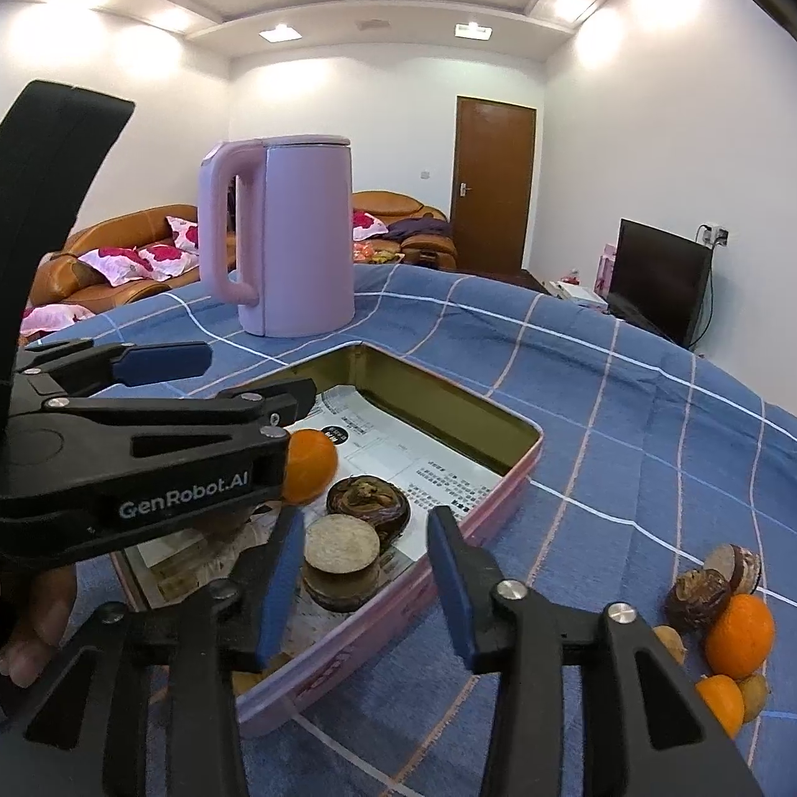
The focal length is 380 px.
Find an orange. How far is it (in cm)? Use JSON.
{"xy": [311, 464], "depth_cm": 19.3}
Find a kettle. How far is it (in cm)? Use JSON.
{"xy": [294, 287], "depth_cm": 36.9}
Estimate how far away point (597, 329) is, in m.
0.310
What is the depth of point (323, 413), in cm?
26.7
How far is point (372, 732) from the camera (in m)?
0.105
